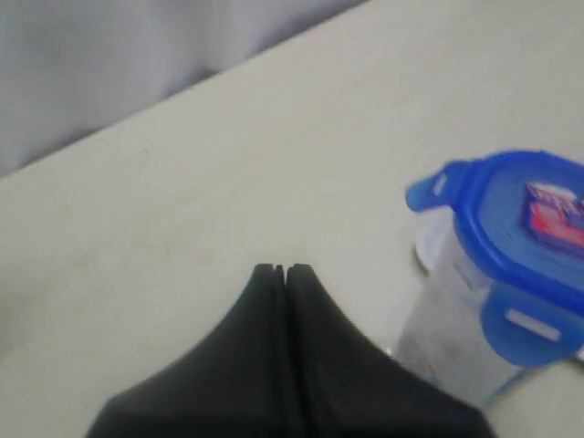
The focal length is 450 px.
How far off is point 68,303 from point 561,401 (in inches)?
14.01

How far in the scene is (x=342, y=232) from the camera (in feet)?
1.297

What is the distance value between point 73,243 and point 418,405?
382mm

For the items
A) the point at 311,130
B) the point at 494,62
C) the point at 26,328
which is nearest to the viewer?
the point at 26,328

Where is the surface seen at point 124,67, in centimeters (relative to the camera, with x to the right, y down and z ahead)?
(-17.1, -13.6, 46.6)

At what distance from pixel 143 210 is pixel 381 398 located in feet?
1.243

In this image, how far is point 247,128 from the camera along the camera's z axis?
0.492 m

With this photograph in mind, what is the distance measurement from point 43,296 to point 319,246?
8.68 inches

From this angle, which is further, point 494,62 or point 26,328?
point 494,62

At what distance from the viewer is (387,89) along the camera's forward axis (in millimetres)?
546

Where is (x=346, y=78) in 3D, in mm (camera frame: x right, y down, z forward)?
(70, -151, 563)

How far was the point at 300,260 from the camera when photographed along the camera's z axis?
1.227 ft

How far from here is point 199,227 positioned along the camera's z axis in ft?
1.303

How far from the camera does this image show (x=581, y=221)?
0.180 meters

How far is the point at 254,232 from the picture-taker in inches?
15.50

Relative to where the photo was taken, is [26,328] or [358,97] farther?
[358,97]

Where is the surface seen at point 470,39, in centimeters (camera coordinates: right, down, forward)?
(25.1, -22.1, 63.1)

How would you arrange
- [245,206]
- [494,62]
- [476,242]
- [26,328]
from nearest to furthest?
1. [476,242]
2. [26,328]
3. [245,206]
4. [494,62]

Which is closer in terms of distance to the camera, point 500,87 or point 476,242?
point 476,242

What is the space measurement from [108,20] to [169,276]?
25.1 centimetres

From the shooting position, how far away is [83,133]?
1.545 feet

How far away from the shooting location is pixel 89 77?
1.453 feet
